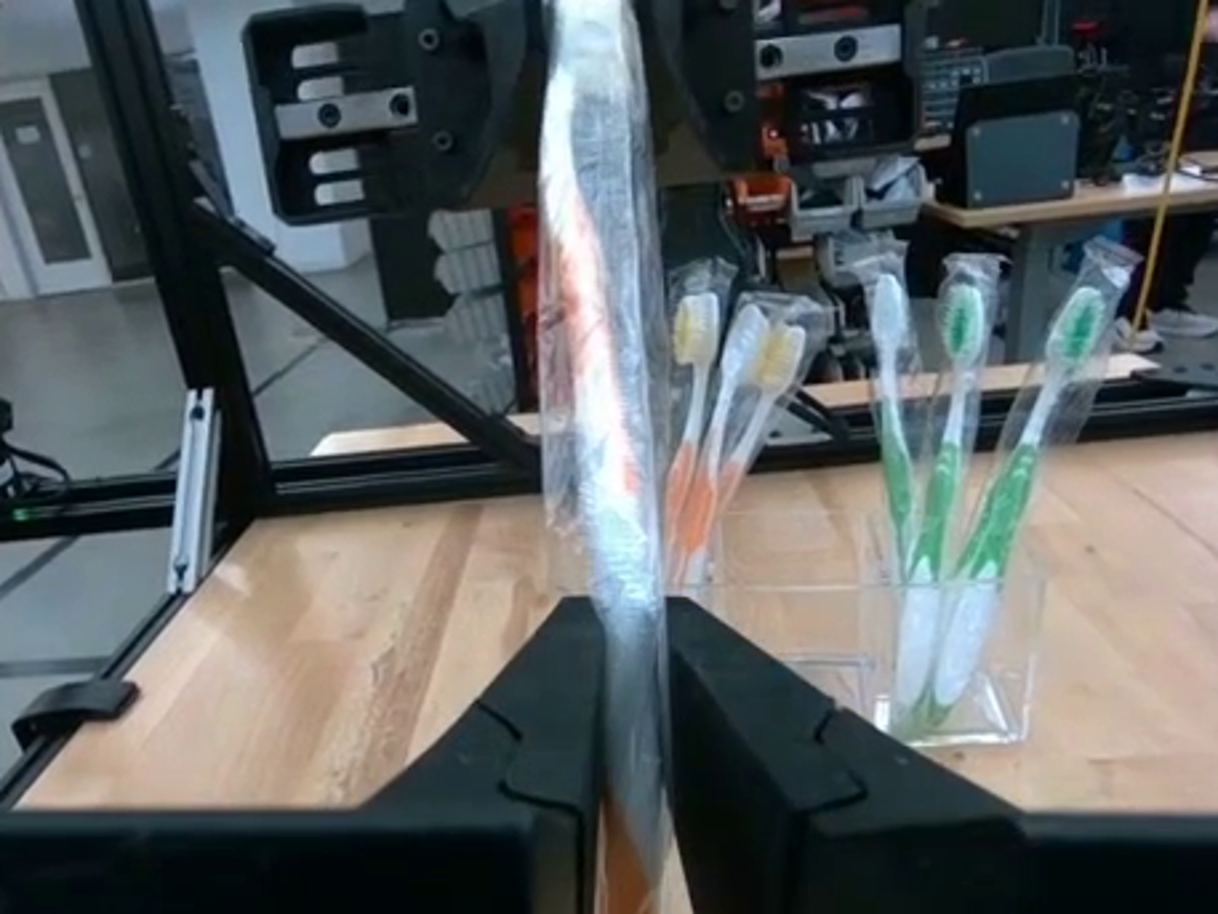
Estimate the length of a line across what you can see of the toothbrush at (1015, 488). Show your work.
True size ≈ 17.0 cm
Edge pixels: (933, 704), (1091, 288)
Apparent size = √((1091 - 933)² + (704 - 288)²) = 445 px
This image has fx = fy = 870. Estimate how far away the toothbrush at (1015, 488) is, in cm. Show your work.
Depth = focal length × true size / apparent size = 870 × 17.0 / 445 = 33.2 cm
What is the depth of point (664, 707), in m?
0.092
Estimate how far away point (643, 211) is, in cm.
13.2
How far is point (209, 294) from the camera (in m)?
0.596
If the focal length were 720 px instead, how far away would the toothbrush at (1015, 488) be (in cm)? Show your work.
Depth = focal length × true size / apparent size = 720 × 17.0 / 445 = 27.5 cm
